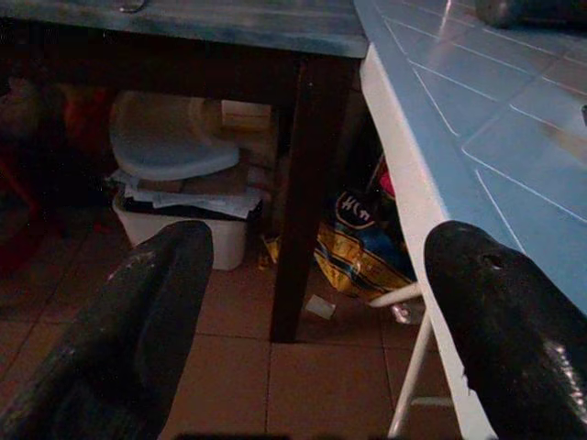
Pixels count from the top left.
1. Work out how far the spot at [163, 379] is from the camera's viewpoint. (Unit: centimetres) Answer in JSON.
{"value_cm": 7.0}
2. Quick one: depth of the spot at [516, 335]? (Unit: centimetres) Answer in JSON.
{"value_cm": 6.5}
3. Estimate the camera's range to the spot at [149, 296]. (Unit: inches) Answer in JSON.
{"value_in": 2.6}
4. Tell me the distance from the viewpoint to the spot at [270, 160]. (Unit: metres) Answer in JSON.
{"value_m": 0.897}
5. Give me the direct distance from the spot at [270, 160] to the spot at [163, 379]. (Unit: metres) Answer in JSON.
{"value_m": 0.845}
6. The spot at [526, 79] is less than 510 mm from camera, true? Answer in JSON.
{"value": true}
